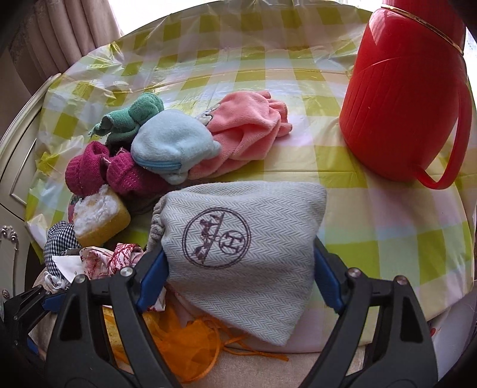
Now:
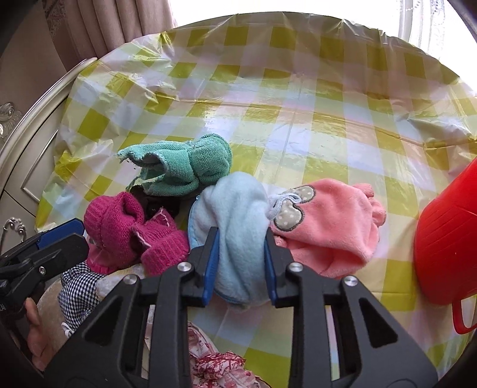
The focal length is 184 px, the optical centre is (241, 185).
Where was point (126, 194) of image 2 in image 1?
[95, 142]
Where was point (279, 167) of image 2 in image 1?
[208, 108]
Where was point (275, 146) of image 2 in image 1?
[204, 97]
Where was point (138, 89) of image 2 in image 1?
[98, 90]
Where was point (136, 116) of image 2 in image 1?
[99, 112]
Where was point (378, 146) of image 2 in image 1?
[295, 79]
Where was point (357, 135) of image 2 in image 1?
[275, 76]
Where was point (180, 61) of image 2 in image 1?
[129, 62]
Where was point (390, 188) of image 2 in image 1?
[308, 102]
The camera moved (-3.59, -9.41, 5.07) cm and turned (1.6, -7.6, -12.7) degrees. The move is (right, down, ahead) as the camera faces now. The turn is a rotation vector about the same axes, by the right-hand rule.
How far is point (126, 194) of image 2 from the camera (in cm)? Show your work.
Match in image 1: (95, 142)
Lens distortion: too large to triangulate
Estimated depth ≈ 14.6 cm
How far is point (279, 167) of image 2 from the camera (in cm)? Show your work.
Match in image 1: (208, 108)
Lens distortion: too large to triangulate
Estimated depth ≈ 22.0 cm
